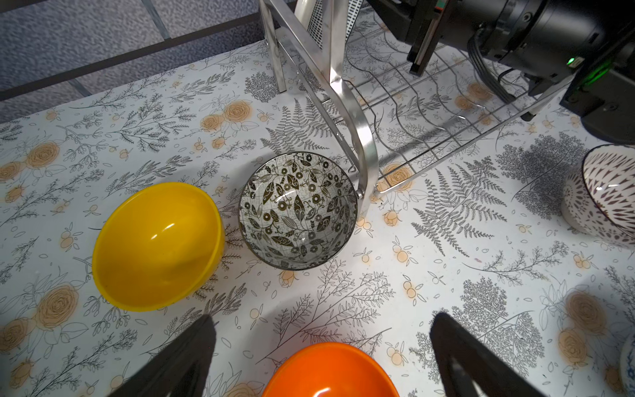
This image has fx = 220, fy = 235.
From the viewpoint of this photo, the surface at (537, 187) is 30.1 cm away.
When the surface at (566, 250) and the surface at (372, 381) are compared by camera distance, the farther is the surface at (566, 250).
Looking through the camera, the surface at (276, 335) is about 22.8 cm away.
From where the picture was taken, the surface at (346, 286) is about 24.7 cm away.
